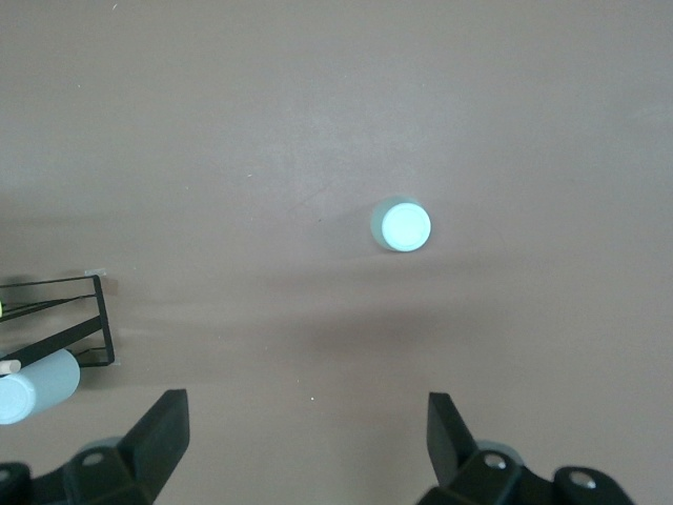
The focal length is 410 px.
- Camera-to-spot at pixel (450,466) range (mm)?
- I'd say 119 millimeters.
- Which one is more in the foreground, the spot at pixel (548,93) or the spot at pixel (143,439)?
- The spot at pixel (143,439), it seems.
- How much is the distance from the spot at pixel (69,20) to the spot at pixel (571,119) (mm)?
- Around 667 millimeters.
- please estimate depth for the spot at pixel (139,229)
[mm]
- It's 562 millimeters away.
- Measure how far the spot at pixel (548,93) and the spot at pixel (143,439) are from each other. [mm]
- It's about 583 millimeters.
